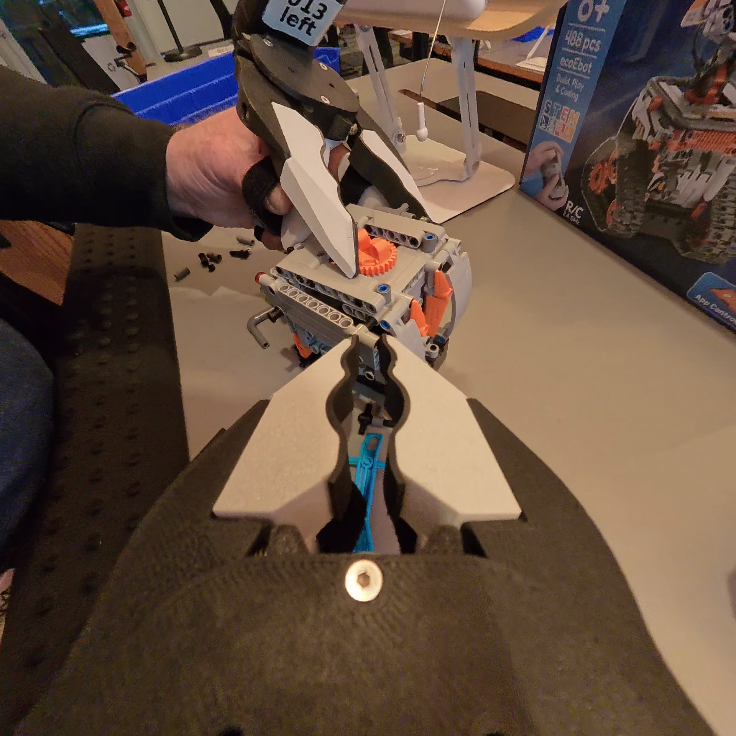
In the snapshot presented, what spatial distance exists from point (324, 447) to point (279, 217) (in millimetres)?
171

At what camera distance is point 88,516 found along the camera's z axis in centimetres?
19.0

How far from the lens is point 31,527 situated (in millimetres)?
189

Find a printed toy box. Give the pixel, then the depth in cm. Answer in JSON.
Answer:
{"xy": [637, 159], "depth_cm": 25.0}

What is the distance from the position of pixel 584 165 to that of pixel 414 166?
0.210m

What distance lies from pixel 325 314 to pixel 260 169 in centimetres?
9.9

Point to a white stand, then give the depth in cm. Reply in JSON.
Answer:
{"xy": [457, 175], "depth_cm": 40.2}

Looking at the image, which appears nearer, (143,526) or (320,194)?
(143,526)

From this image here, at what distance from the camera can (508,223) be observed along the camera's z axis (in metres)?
0.347

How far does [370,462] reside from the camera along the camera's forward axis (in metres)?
0.195

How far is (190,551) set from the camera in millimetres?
57

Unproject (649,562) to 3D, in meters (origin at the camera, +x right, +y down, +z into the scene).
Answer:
(0.150, 0.103, 0.164)

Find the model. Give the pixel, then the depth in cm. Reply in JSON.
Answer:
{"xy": [326, 307], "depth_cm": 16.1}

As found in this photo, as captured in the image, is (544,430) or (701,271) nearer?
(544,430)

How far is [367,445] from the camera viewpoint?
0.702 feet

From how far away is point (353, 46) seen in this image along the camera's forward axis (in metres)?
3.749

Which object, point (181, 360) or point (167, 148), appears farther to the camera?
point (181, 360)

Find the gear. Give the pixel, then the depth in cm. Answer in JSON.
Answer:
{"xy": [376, 255], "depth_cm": 16.7}

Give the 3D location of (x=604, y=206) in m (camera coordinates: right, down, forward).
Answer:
(0.222, -0.152, 0.290)

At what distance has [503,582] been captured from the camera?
49 millimetres

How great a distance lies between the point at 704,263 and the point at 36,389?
49.0 centimetres
